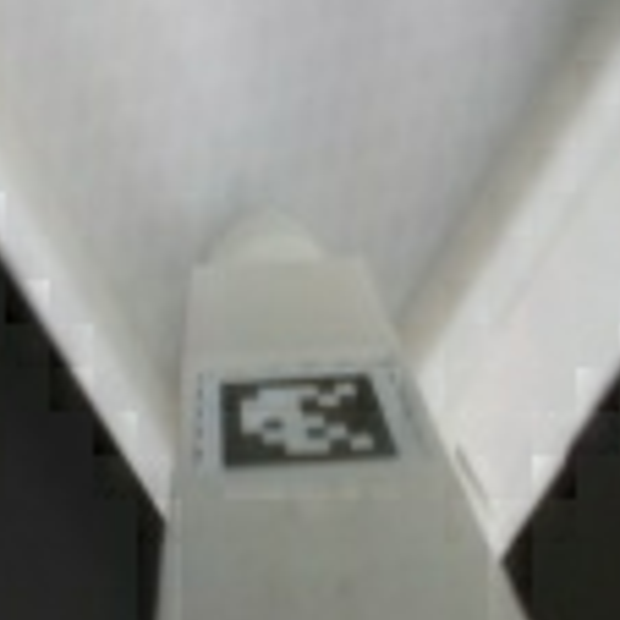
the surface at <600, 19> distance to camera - 180 millimeters
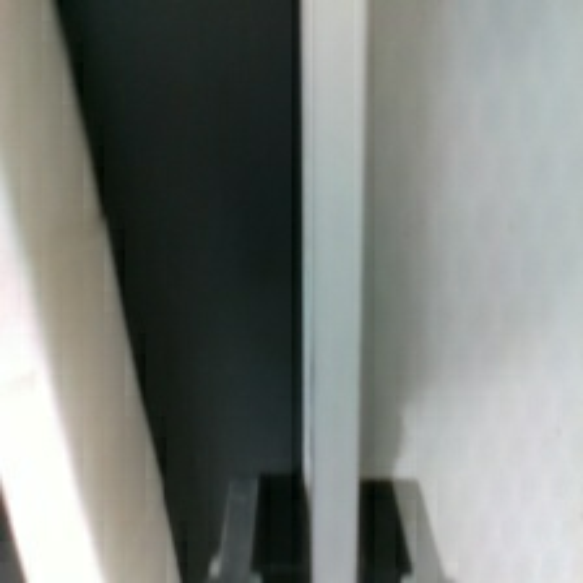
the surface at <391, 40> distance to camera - 76 millimeters
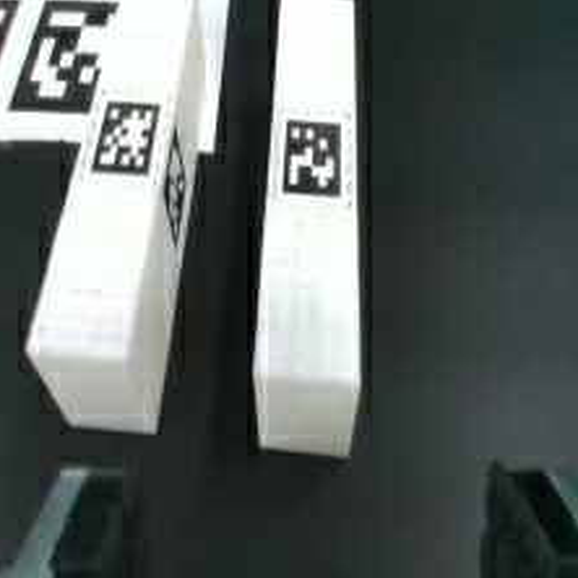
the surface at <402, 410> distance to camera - 144 millimeters
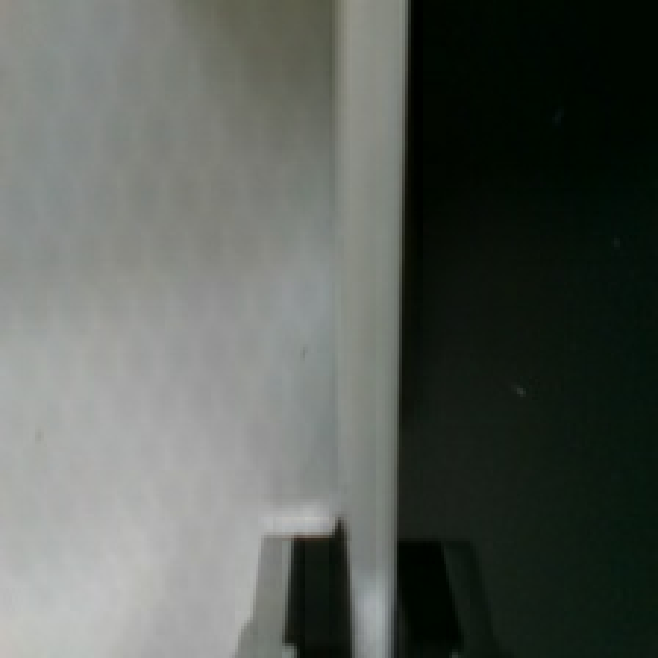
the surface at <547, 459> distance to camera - 106 millimeters
